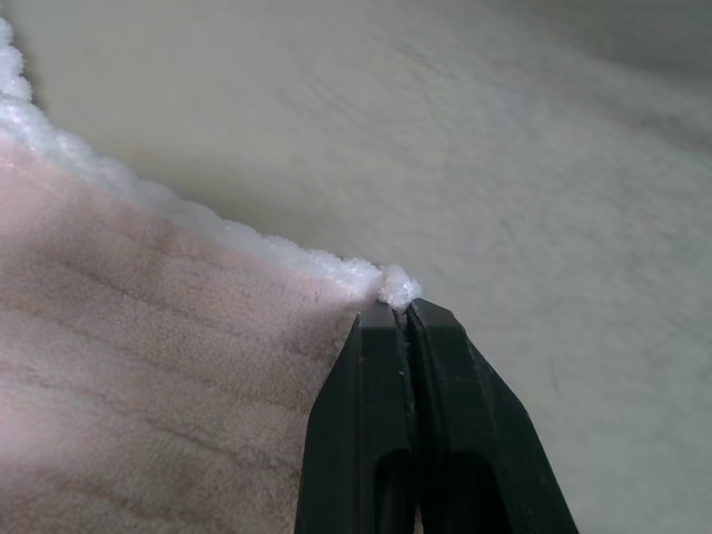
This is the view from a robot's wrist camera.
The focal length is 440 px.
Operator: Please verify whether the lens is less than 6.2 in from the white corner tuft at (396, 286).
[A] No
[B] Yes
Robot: B
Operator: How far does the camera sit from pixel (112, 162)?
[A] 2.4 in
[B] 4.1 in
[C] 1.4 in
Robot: B
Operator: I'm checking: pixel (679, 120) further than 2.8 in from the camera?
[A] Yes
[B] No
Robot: A
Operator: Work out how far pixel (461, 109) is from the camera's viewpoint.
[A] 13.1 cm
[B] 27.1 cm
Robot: A
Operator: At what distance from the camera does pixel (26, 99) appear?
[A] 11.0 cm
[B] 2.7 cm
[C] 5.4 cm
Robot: A
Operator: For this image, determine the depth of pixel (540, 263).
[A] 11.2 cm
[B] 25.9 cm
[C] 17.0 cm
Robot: A
